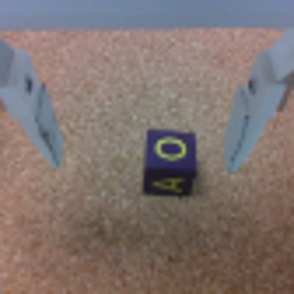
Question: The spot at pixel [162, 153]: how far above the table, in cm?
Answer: 3.4 centimetres.

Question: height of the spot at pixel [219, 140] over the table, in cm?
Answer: 0.0 centimetres.

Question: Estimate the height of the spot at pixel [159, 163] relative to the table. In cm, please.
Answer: 3.3 centimetres.

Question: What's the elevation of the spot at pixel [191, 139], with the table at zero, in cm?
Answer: 3.5 centimetres.

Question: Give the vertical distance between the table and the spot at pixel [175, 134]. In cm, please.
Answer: 3.5 centimetres.

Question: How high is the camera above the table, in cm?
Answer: 23.1 centimetres.

